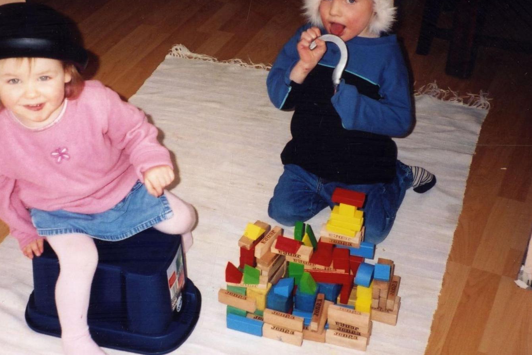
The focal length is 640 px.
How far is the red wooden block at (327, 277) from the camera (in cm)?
125.7
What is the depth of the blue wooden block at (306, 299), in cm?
125.5
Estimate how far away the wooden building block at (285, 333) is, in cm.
123.9
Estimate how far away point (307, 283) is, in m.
1.242
